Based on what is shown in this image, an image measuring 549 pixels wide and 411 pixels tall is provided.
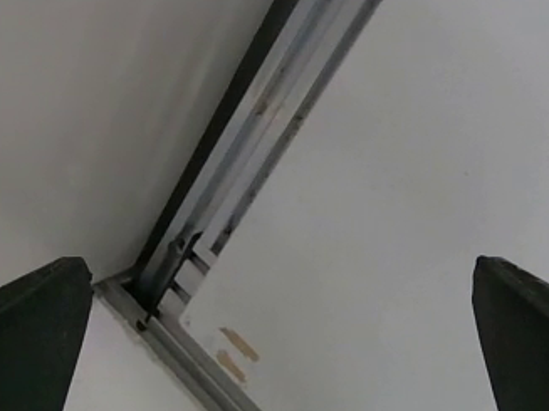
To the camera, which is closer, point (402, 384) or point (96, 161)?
point (402, 384)

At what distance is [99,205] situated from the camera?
441mm

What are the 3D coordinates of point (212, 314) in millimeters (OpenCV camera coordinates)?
(-40, 71, 430)

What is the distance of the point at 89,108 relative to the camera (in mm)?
365

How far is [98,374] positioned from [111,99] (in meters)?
0.225

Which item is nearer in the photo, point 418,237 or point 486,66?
point 486,66

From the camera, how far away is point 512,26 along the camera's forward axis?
29.7 centimetres

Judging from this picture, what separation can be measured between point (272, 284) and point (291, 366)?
52mm

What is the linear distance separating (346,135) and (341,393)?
0.152 meters

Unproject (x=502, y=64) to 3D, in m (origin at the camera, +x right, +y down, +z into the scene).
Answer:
(0.107, -0.066, 0.303)

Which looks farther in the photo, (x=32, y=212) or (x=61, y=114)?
(x=32, y=212)

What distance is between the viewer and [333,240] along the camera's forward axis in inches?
14.62

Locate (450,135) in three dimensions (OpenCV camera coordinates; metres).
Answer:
(0.088, -0.035, 0.323)

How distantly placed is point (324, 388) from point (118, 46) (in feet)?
0.747

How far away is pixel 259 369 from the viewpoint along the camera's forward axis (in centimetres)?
41.7

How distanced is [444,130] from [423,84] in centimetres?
2.5

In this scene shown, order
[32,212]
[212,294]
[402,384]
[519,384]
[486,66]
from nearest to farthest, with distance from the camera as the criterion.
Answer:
[519,384]
[486,66]
[402,384]
[32,212]
[212,294]

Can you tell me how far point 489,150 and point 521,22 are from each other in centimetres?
6.1

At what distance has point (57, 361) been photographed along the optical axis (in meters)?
0.136

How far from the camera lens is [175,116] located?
17.35 inches

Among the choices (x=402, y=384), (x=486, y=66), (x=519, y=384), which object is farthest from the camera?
(x=402, y=384)

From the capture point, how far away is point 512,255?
1.040ft

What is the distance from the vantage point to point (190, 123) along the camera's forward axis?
45.9 centimetres
